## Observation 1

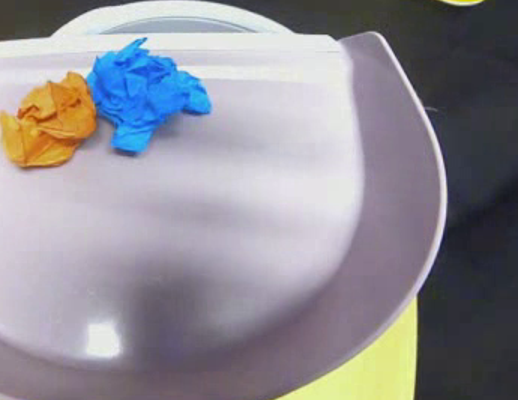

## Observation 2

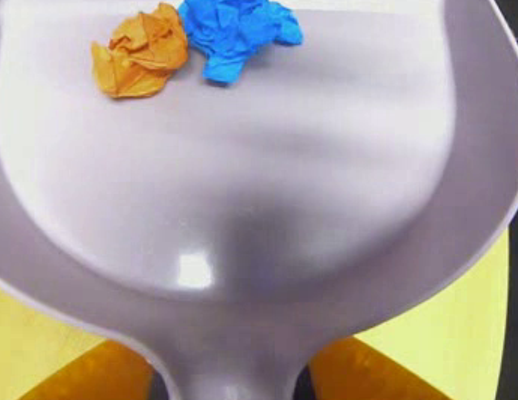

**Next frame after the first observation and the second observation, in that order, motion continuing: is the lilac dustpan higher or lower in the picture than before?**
higher

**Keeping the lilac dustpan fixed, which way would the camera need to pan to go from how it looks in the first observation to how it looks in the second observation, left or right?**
left

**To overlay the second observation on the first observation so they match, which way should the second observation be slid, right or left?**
left

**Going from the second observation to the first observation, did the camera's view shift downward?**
no

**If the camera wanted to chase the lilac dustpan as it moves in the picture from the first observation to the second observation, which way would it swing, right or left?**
right

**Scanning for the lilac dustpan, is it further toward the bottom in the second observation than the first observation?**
no

